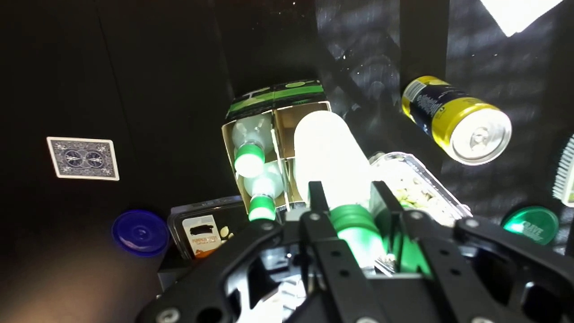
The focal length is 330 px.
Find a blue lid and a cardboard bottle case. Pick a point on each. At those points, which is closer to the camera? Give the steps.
Blue lid: at (140, 233), depth ≈ 52.2 cm
Cardboard bottle case: at (288, 100), depth ≈ 34.2 cm
Compare the depths: 34.2 < 52.2
Closer: cardboard bottle case
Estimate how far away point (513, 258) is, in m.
0.104
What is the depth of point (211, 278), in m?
0.092
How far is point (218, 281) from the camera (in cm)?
9.1
